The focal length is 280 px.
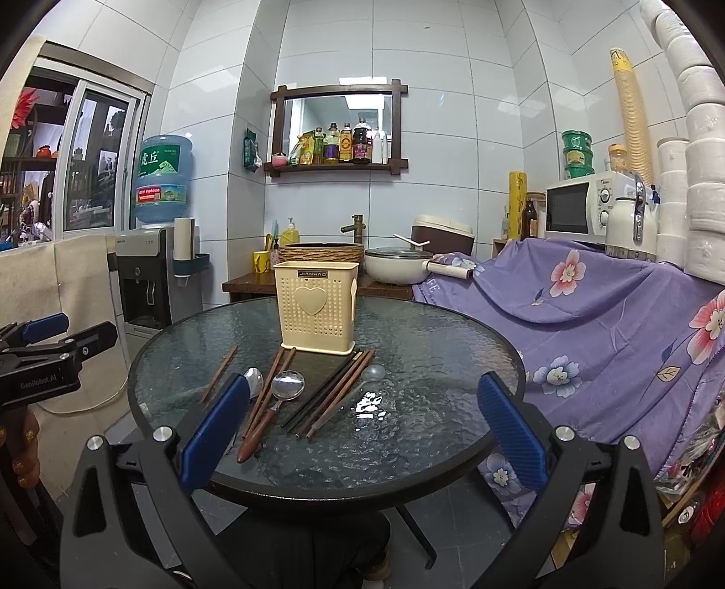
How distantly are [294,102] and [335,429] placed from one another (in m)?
1.702

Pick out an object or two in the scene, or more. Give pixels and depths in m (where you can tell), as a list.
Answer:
- purple flowered cloth [591, 308]: 0.558 m
- microwave [586, 205]: 0.695 m
- clear spoon [369, 379]

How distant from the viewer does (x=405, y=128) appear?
134.0 centimetres

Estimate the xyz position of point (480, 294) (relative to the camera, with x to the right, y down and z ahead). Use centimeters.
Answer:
(41.8, -0.1, 93.6)

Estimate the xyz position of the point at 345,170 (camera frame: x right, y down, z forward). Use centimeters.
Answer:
(-9.2, -67.3, 142.0)

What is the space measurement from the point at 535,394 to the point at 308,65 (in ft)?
6.429

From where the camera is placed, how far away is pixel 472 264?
1.018 meters

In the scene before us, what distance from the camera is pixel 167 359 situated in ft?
1.376

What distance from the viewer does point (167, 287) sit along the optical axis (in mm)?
940

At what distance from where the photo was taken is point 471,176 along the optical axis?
1.369 meters

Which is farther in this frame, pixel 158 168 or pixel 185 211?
pixel 185 211

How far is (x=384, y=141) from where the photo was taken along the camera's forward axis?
1320mm

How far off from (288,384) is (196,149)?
50.39 inches

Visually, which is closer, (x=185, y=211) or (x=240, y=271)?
(x=185, y=211)

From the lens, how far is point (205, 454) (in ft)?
0.229

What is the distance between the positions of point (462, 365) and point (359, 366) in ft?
0.588

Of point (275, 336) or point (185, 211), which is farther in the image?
point (185, 211)

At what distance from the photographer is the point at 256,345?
0.523m
